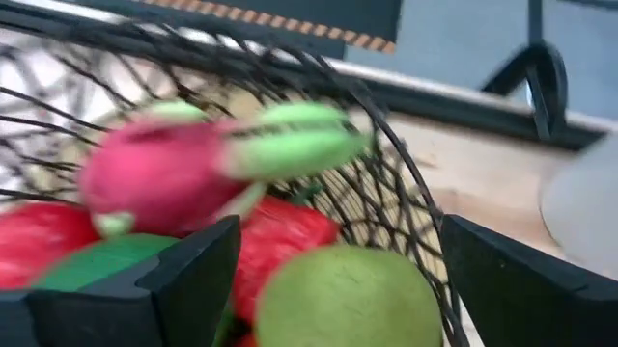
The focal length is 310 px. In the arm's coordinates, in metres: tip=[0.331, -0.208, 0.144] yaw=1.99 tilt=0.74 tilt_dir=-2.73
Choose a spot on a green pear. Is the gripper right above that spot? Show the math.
Green pear: pixel (348, 300)
Spot straight below the gripper: (333, 244)
Gap right in the picture: about 0.005 m
Gap up in the picture: about -0.023 m
Picture right, in the arm's axes = (cos(yaw), sin(yaw)) = (cos(1.99), sin(1.99)) = (-0.407, 0.913)
Picture up, in the arm's axes = (-sin(yaw), cos(yaw)) = (-0.913, -0.407)
Move = gap right * picture right + gap up * picture up = 0.005 * (-0.407, 0.913) + (-0.023) * (-0.913, -0.407) = (0.019, 0.014) m
Goal = tip + move = (0.331, -0.208) + (0.019, 0.014) = (0.350, -0.194) m
Distance to move = sqrt(0.019^2 + 0.014^2) = 0.024 m
Lined up (within 0.02 m)? 0.024 >= 0.02, so no
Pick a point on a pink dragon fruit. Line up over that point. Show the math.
Pink dragon fruit: pixel (164, 173)
Spot straight below the gripper: (333, 244)
Gap right in the picture: about -0.082 m
Gap up in the picture: about 0.034 m
Picture right, in the arm's axes = (cos(yaw), sin(yaw)) = (cos(1.99), sin(1.99)) = (-0.407, 0.913)
Picture up, in the arm's axes = (-sin(yaw), cos(yaw)) = (-0.913, -0.407)
Move = gap right * picture right + gap up * picture up = -0.082 * (-0.407, 0.913) + 0.034 * (-0.913, -0.407) = (0.002, -0.089) m
Goal = tip + move = (0.331, -0.208) + (0.002, -0.089) = (0.333, -0.297) m
Distance to move = sqrt(0.002^2 + (-0.089)^2) = 0.089 m
Already lined up (within 0.02 m)? 0.089 >= 0.02, so no
